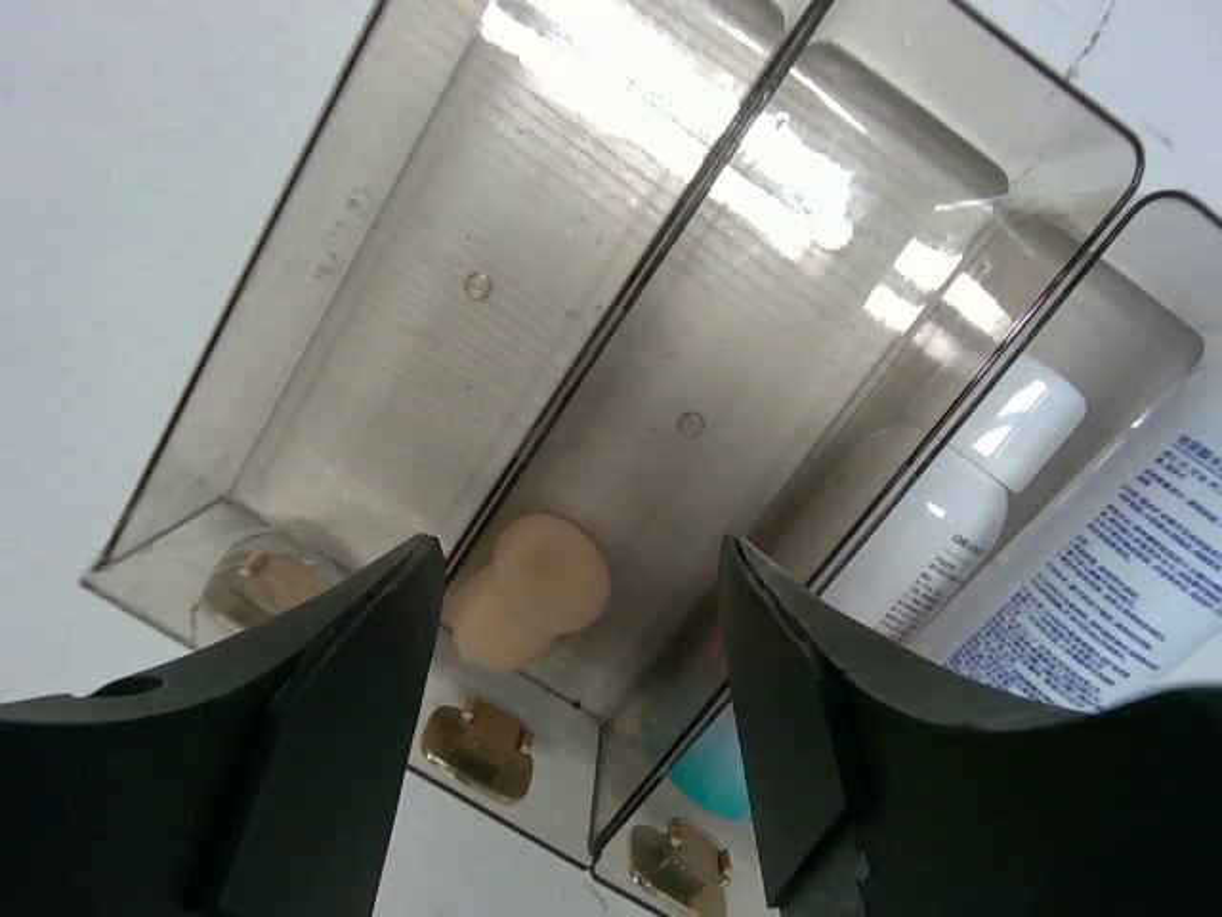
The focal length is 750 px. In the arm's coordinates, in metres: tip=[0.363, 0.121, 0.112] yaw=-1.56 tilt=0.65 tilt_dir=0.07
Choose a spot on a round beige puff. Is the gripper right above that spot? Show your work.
Round beige puff: at (554, 577)
Spot straight below the gripper: (606, 449)
Offset right in the picture ≈ -0.013 m
Offset up in the picture ≈ -0.032 m
Picture right, in the arm's axes = (cos(yaw), sin(yaw)) = (cos(-1.56), sin(-1.56)) = (0.011, -1.000)
Picture up, in the arm's axes = (-sin(yaw), cos(yaw)) = (1.000, 0.011)
Move = offset right × picture right + offset up × picture up = -0.013 × (0.011, -1.000) + (-0.032) × (1.000, 0.011) = (-0.032, 0.013) m
Target = tip + move = (0.363, 0.121) + (-0.032, 0.013) = (0.331, 0.134) m
Distance to move = √((-0.032)² + 0.013²) = 0.035 m
Lined up (within 0.02 m)? 0.035 ≥ 0.02, so no
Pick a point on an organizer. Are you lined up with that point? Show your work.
Organizer: at (604, 266)
Spot straight below the gripper: (606, 449)
Offset right in the picture ≈ -0.001 m
Offset up in the picture ≈ 0.058 m
Picture right, in the arm's axes = (cos(yaw), sin(yaw)) = (cos(-1.56), sin(-1.56)) = (0.011, -1.000)
Picture up, in the arm's axes = (-sin(yaw), cos(yaw)) = (1.000, 0.011)
Move = offset right × picture right + offset up × picture up = -0.001 × (0.011, -1.000) + 0.058 × (1.000, 0.011) = (0.058, 0.002) m
Target = tip + move = (0.363, 0.121) + (0.058, 0.002) = (0.421, 0.123) m
Distance to move = √(0.058² + 0.002²) = 0.058 m
Lined up (within 0.02 m)? 0.058 ≥ 0.02, so no
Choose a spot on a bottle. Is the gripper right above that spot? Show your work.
Bottle: at (1100, 597)
Spot straight below the gripper: (606, 449)
Offset right in the picture ≈ 0.113 m
Offset up in the picture ≈ -0.013 m
Picture right, in the arm's axes = (cos(yaw), sin(yaw)) = (cos(-1.56), sin(-1.56)) = (0.011, -1.000)
Picture up, in the arm's axes = (-sin(yaw), cos(yaw)) = (1.000, 0.011)
Move = offset right × picture right + offset up × picture up = 0.113 × (0.011, -1.000) + (-0.013) × (1.000, 0.011) = (-0.012, -0.113) m
Target = tip + move = (0.363, 0.121) + (-0.012, -0.113) = (0.351, 0.008) m
Distance to move = √((-0.012)² + (-0.113)²) = 0.114 m
Lined up (within 0.02 m)? 0.114 ≥ 0.02, so no
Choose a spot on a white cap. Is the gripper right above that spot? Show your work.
White cap: at (1033, 409)
Spot straight below the gripper: (606, 449)
Offset right in the picture ≈ 0.114 m
Offset up in the picture ≈ 0.022 m
Picture right, in the arm's axes = (cos(yaw), sin(yaw)) = (cos(-1.56), sin(-1.56)) = (0.011, -1.000)
Picture up, in the arm's axes = (-sin(yaw), cos(yaw)) = (1.000, 0.011)
Move = offset right × picture right + offset up × picture up = 0.114 × (0.011, -1.000) + 0.022 × (1.000, 0.011) = (0.023, -0.114) m
Target = tip + move = (0.363, 0.121) + (0.023, -0.114) = (0.386, 0.007) m
Distance to move = √(0.023² + (-0.114)²) = 0.116 m
Lined up (within 0.02 m)? 0.116 ≥ 0.02, so no
